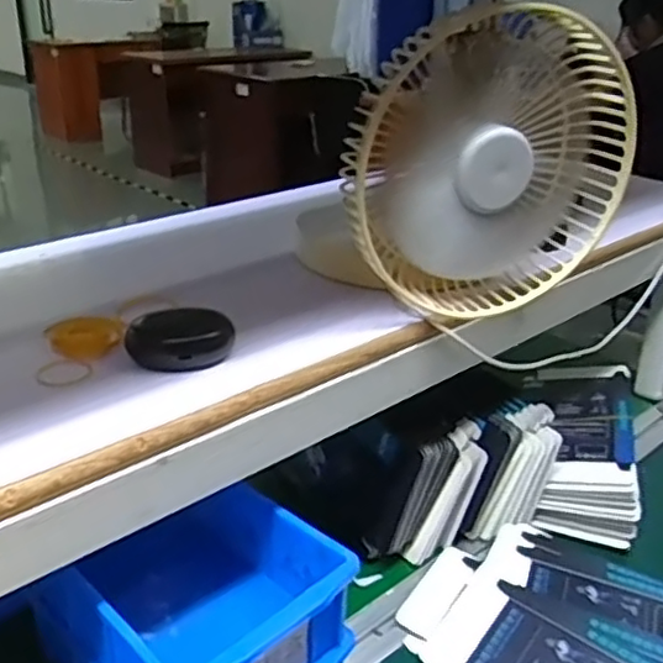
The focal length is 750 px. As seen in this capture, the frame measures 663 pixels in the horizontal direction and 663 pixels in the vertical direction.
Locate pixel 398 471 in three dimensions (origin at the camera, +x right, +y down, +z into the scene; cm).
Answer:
(5.3, 11.1, 60.6)

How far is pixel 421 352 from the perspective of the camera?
20.51 inches

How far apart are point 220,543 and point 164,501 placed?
0.148 meters

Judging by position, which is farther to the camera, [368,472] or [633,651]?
[368,472]

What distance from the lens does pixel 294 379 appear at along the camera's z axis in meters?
0.441

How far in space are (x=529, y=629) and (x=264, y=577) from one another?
19.2cm

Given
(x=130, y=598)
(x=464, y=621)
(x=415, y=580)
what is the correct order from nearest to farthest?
(x=130, y=598) < (x=464, y=621) < (x=415, y=580)

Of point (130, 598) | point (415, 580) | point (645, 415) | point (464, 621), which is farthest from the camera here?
point (645, 415)

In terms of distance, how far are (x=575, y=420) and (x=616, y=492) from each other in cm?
11.5

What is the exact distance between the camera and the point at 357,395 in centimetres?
50.8

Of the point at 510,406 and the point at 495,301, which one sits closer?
the point at 495,301

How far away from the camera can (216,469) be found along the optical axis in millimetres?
440

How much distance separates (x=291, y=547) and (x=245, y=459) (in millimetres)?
75

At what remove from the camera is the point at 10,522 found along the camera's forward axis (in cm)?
33.7

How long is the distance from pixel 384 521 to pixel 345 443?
73 mm

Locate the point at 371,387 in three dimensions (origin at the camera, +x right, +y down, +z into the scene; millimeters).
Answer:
(27, 38, 512)

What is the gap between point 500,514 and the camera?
2.155 feet

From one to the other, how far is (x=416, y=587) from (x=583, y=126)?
1.223 feet

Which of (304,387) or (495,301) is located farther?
(495,301)

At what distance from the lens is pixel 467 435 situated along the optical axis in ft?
2.084

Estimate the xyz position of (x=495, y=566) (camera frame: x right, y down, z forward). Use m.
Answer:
(0.130, 0.186, 0.607)

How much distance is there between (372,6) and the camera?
35.94 inches

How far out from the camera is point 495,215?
0.507m
